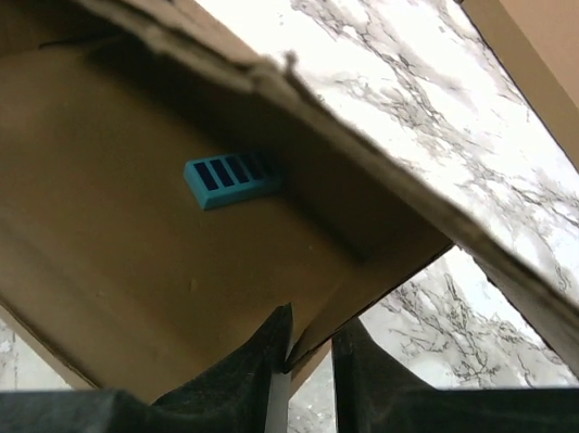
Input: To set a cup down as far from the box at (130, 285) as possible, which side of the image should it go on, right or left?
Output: right
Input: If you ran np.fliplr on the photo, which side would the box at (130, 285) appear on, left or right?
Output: right
